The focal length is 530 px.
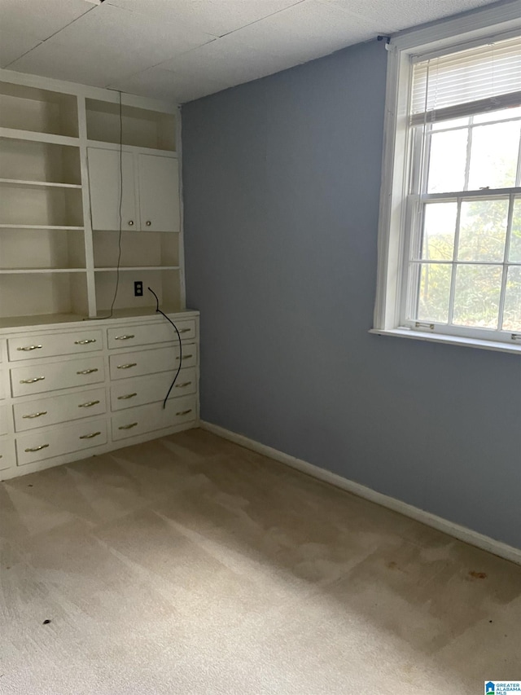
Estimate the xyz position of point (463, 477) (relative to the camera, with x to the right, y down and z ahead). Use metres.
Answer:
(0.99, 0.64, 2.57)

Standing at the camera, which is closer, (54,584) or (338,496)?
(54,584)

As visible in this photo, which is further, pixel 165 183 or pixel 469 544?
pixel 165 183

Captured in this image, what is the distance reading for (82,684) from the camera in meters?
1.73

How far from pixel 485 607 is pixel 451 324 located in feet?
4.15

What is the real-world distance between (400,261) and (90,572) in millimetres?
2118

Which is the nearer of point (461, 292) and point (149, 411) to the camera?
point (461, 292)

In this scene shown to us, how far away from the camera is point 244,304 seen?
3.61 metres

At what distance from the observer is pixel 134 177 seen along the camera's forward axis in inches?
146

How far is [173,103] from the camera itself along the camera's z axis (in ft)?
12.5

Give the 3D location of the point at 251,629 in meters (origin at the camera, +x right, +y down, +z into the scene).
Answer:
(-0.04, 1.06, 1.99)

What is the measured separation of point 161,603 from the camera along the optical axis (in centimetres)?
212

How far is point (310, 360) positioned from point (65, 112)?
2.32 metres

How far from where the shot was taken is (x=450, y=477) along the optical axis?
2.62 metres

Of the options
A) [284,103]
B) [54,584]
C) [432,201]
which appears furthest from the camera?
[284,103]

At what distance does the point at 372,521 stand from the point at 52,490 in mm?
1828

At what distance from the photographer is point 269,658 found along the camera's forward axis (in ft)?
6.06

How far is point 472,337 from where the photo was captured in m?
2.54

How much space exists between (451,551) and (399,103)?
2.18 metres

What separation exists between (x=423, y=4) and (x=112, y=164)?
2.18 metres

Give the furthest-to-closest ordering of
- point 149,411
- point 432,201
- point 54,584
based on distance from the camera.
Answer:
point 149,411 > point 432,201 > point 54,584

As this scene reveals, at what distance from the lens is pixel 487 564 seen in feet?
7.84

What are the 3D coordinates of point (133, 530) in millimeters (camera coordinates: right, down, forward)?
(-640, 926, 2662)
